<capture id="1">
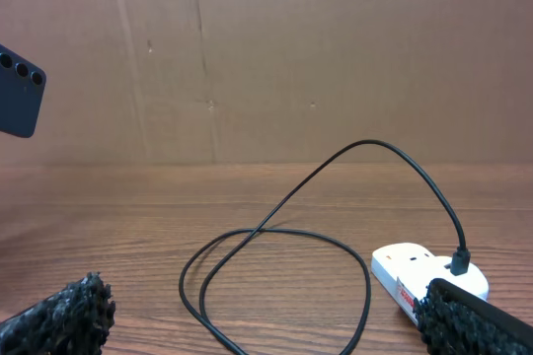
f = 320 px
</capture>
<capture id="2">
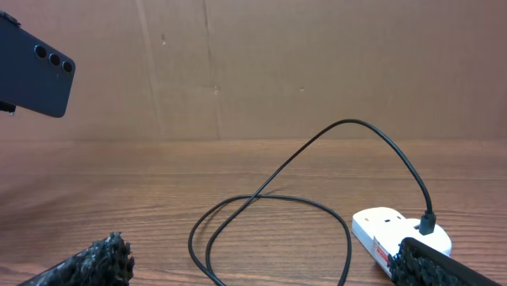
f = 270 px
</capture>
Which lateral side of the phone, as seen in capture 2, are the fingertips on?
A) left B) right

B) right

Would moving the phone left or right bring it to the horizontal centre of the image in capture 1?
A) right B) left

A) right

